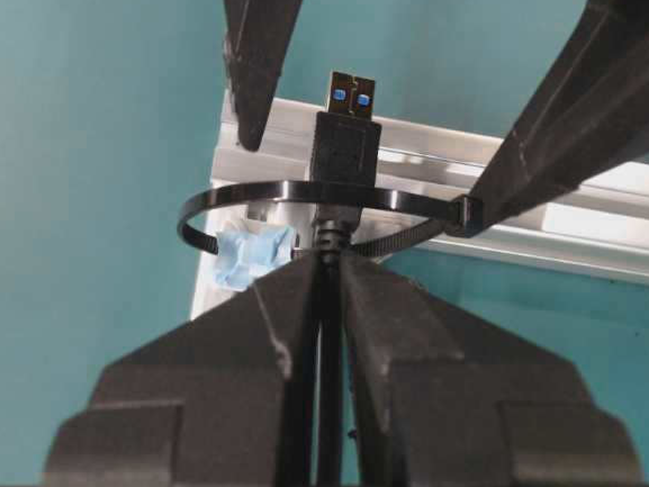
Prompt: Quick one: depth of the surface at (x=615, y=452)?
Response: 6.9 cm

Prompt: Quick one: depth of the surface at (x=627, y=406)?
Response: 22.6 cm

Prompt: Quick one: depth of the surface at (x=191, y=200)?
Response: 16.5 cm

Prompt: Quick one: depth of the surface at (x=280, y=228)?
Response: 19.7 cm

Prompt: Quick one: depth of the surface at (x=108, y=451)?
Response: 6.8 cm

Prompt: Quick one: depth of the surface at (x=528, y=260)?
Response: 22.5 cm

